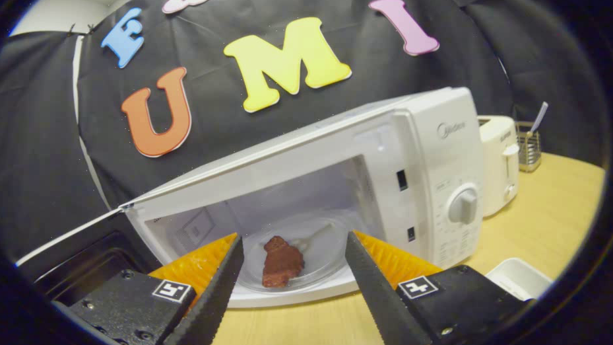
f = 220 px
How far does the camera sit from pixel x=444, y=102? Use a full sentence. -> From the viewpoint of this photo, pixel x=444, y=102 is 14.1 cm away.
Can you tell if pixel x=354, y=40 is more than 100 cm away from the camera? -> nope
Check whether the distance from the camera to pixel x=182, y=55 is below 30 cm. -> nope
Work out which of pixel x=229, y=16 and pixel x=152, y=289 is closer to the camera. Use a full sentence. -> Of pixel x=229, y=16 and pixel x=152, y=289, the one in front from the camera's view is pixel x=152, y=289.
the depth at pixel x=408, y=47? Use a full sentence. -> Pixel x=408, y=47 lies at roughly 52.6 cm from the camera.
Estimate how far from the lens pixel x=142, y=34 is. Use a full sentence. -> The depth at pixel x=142, y=34 is 46.6 cm.
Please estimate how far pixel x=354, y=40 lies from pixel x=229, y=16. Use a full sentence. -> The 3D distance between pixel x=354, y=40 and pixel x=229, y=16 comes to 44.4 cm.
